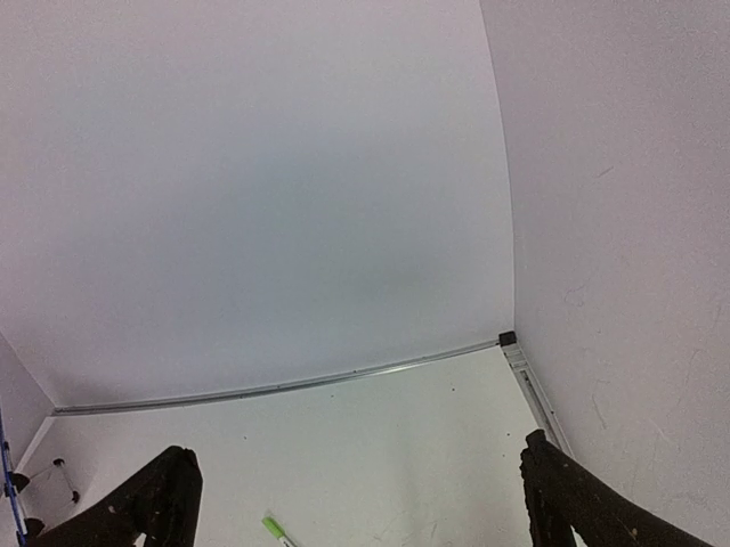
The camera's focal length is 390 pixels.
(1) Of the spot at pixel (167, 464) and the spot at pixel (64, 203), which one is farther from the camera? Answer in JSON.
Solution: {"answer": "spot at pixel (64, 203)"}
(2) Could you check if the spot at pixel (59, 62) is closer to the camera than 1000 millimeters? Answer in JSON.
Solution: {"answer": true}
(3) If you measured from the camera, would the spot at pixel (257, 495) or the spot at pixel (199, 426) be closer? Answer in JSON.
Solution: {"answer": "spot at pixel (257, 495)"}
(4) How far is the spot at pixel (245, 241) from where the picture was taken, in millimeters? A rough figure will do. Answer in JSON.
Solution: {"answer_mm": 591}
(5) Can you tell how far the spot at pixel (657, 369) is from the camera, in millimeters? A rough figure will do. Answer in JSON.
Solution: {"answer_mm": 258}
